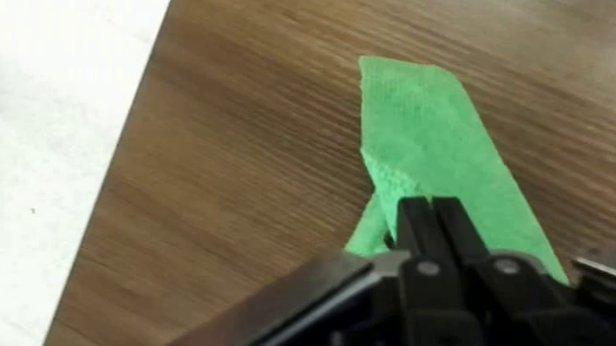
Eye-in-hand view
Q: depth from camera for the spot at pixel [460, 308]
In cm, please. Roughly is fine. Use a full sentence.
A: The estimated depth of the spot at pixel [460, 308] from the camera is 12 centimeters.
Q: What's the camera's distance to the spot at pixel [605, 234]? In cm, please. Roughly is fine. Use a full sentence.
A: Measured from the camera, the spot at pixel [605, 234] is 31 centimeters away.
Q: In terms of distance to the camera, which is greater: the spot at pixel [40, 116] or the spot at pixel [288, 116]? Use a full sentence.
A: Comparing how far the spot at pixel [40, 116] and the spot at pixel [288, 116] are from the camera, the farther is the spot at pixel [40, 116].
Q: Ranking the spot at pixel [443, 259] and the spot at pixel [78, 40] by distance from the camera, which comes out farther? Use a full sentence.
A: Of the spot at pixel [443, 259] and the spot at pixel [78, 40], the one farther from the camera is the spot at pixel [78, 40].
